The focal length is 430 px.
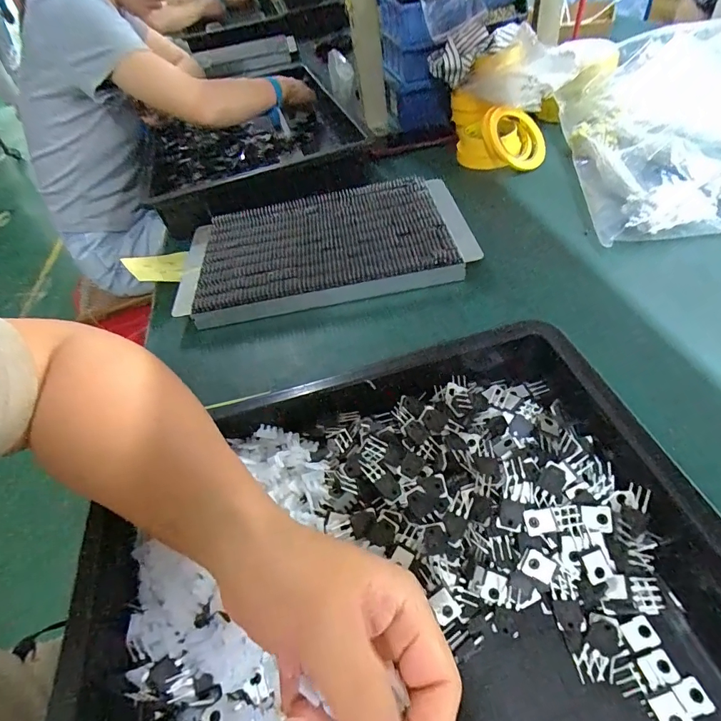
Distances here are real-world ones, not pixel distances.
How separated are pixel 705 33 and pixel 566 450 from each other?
778 millimetres

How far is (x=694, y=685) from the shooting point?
23.8 centimetres

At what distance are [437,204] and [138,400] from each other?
0.47 meters

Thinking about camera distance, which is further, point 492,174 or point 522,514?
point 492,174

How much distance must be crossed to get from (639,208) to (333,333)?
1.319ft

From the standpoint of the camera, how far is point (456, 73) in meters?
0.73

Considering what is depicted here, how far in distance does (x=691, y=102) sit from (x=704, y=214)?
0.29 m

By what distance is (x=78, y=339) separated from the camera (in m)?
0.29

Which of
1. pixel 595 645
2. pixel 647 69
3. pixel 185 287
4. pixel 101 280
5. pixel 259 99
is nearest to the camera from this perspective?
pixel 595 645

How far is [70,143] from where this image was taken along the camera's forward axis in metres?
0.87

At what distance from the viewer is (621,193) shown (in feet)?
1.89

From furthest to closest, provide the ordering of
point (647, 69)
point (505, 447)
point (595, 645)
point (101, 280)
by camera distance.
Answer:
point (101, 280) → point (647, 69) → point (505, 447) → point (595, 645)

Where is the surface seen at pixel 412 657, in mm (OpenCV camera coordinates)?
(22, 127, 182)

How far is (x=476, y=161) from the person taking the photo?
702 mm

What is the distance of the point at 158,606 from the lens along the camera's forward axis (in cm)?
28.0

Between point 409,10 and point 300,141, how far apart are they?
0.962 ft

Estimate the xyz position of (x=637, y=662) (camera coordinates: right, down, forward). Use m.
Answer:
(0.162, 0.176, 0.249)

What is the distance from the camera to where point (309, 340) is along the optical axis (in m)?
0.50

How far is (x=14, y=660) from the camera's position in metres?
0.39

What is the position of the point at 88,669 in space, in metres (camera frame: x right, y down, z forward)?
(-0.172, 0.195, 0.270)

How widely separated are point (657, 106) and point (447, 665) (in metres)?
0.84

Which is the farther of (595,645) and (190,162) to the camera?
(190,162)
